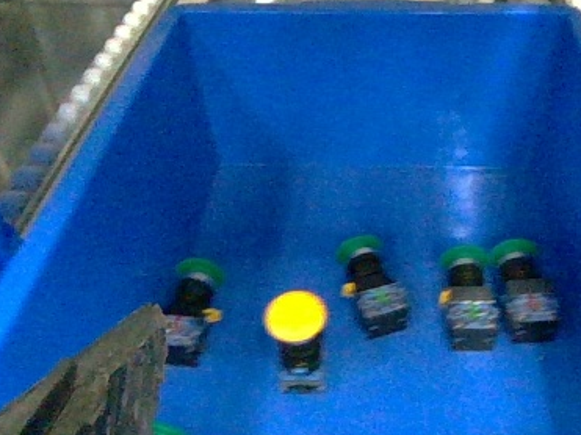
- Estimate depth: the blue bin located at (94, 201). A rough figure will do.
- Approximately 40cm
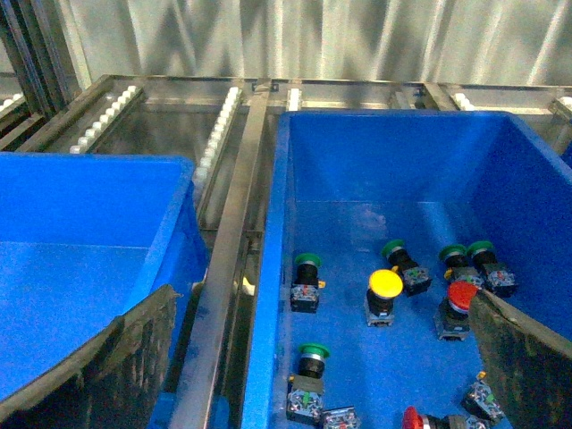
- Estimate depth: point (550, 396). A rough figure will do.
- Approximately 7cm
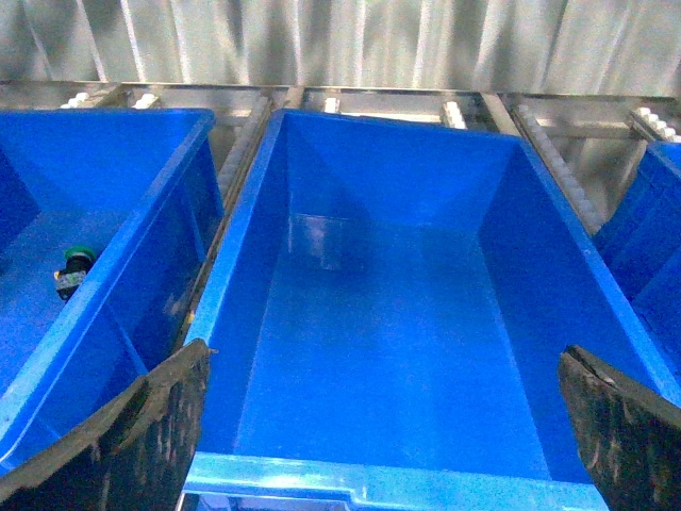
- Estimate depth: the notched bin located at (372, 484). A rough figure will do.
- Approximately 22cm
